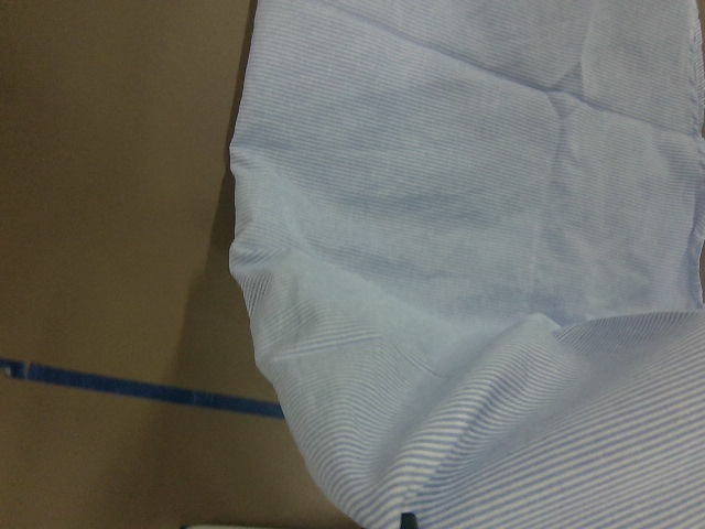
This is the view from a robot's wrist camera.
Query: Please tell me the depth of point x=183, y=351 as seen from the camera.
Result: About 332mm.
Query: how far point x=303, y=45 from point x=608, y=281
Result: About 288mm.
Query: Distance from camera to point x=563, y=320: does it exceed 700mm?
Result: No.
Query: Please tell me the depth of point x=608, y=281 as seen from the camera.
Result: About 402mm.
